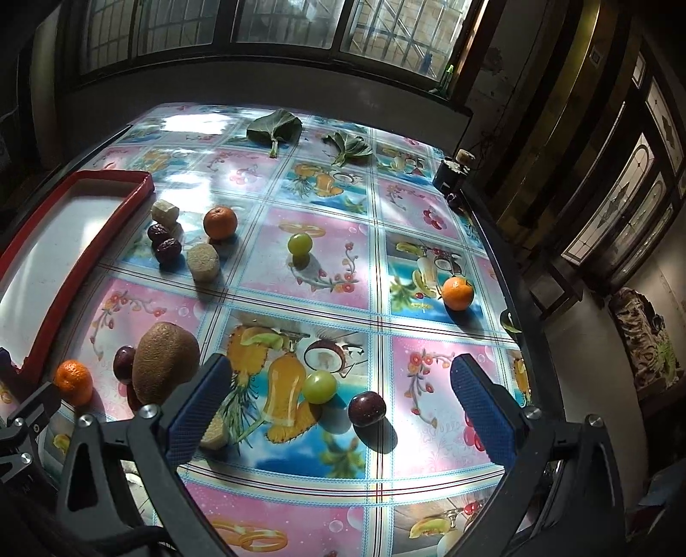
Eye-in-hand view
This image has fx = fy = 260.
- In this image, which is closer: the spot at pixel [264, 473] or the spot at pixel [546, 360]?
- The spot at pixel [264, 473]
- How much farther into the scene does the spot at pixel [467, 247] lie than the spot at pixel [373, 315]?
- 4.4 in
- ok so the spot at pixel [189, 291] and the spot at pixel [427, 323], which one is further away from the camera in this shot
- The spot at pixel [427, 323]
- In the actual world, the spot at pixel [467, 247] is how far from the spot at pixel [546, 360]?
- 7.8 in
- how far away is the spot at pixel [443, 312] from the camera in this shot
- 10.4 in
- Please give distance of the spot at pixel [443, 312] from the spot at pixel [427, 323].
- 1.1 in
